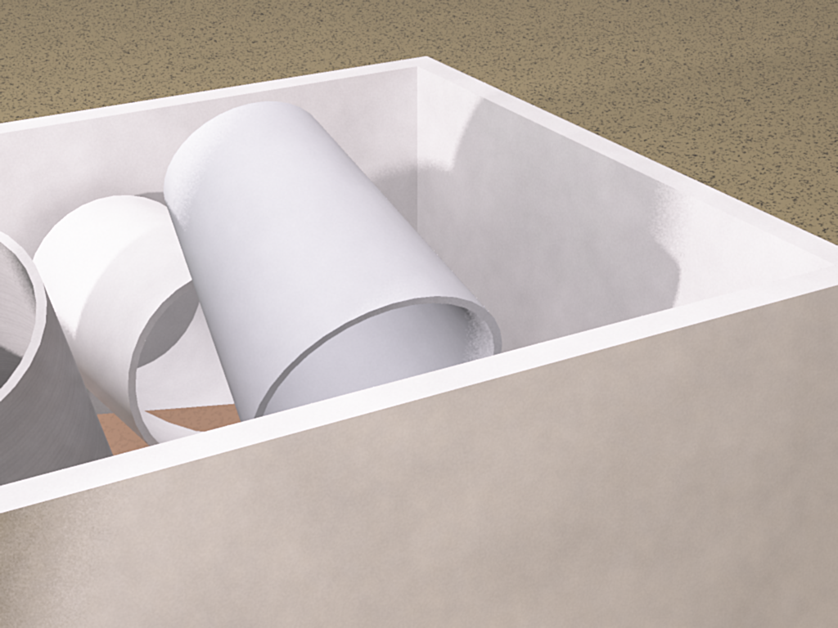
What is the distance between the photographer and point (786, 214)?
1.18 meters

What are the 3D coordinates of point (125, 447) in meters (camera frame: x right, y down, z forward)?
(-0.118, 0.054, 0.639)

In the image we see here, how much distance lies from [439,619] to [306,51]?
45.87 inches

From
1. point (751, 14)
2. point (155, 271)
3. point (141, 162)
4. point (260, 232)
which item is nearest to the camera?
point (260, 232)

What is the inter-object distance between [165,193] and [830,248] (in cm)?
23.1

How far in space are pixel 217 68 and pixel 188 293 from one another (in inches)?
33.86

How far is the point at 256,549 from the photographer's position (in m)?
0.43

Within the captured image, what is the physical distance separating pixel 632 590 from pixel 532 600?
4.1cm

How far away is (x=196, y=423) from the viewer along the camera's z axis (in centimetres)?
64.2

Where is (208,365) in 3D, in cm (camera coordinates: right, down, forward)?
(-9.0, 2.2, 68.2)

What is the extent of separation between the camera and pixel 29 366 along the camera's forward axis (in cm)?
45.5

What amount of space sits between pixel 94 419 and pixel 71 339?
0.11 metres

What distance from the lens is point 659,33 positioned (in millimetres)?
1647

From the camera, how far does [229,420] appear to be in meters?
0.64

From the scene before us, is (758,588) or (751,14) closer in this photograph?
(758,588)

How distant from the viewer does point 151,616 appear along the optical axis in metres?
0.42

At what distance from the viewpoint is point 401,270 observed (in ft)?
1.61

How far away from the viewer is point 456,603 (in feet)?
1.57

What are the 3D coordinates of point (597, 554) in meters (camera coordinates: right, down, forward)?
(0.057, 0.076, 0.504)

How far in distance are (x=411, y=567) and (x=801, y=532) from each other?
161 mm

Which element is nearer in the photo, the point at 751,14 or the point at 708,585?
the point at 708,585

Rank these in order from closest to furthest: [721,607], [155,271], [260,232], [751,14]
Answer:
[260,232]
[721,607]
[155,271]
[751,14]

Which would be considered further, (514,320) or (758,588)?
(514,320)
